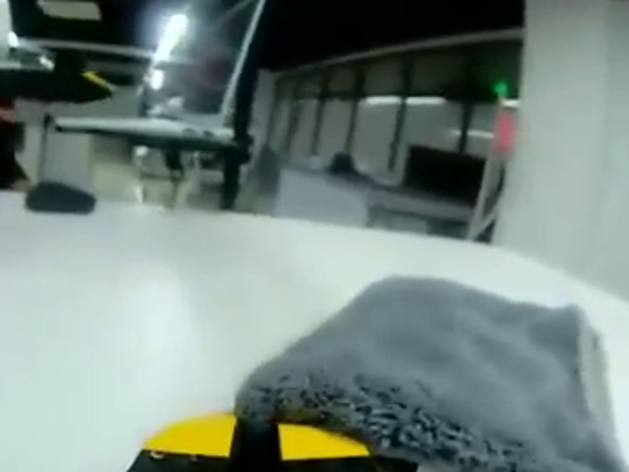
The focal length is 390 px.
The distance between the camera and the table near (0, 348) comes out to 16.2 cm.
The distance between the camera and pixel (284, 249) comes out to 53.9 cm.
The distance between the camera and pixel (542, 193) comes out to 229.6 cm.
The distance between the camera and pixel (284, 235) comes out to 62.0 cm.
